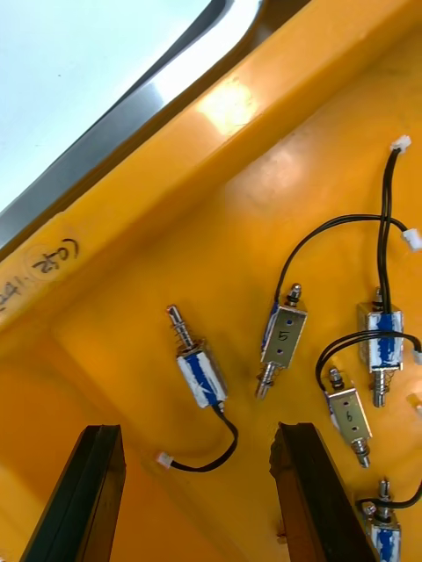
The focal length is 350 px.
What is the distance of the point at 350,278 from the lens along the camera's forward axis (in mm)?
167

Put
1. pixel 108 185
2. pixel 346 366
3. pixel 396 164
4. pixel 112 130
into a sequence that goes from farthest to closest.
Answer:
1. pixel 346 366
2. pixel 396 164
3. pixel 112 130
4. pixel 108 185

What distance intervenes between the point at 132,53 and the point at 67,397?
0.164 meters

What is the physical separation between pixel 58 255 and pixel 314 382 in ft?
0.461

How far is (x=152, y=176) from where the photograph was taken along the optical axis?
0.325ft

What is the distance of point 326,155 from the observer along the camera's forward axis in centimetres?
15.7

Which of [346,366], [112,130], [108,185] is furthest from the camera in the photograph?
[346,366]

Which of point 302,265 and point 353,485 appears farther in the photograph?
point 353,485

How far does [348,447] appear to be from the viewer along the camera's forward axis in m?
0.185

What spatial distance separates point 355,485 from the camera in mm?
189

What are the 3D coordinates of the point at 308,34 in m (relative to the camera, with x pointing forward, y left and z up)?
(0.090, -0.028, 0.062)

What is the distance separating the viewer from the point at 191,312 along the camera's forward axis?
17.7 centimetres

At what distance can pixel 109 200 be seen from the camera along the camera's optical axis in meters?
0.101

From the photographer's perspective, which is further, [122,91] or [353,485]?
[353,485]

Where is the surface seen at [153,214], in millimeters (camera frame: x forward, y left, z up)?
(111, 16, 19)

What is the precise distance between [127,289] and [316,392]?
4.42 inches

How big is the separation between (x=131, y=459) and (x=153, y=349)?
58 mm

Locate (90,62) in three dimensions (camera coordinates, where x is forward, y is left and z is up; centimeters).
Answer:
(15.5, 5.1, 9.5)

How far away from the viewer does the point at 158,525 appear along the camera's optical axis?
166 mm

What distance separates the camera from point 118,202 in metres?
0.101

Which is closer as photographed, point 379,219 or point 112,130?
point 112,130

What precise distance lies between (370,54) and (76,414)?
196mm

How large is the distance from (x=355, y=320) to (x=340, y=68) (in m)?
0.114
